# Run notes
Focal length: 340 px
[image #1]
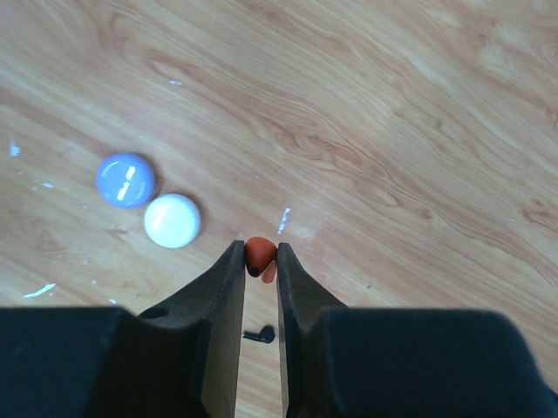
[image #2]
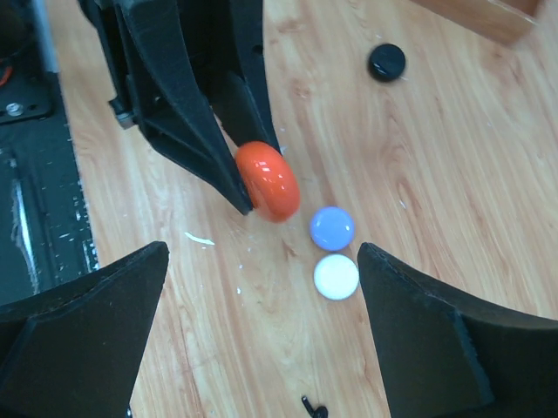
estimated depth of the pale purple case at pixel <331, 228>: 0.37 m.
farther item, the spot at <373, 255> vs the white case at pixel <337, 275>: The white case at pixel <337, 275>.
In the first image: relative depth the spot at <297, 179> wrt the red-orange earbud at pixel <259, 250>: 0.18 m.
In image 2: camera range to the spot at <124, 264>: 0.11 m.
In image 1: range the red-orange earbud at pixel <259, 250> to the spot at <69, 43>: 0.28 m.
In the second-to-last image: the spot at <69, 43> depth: 0.29 m.
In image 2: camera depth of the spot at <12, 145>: 0.37 m.
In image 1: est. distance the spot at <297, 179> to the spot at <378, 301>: 0.15 m.
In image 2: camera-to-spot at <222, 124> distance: 0.22 m.
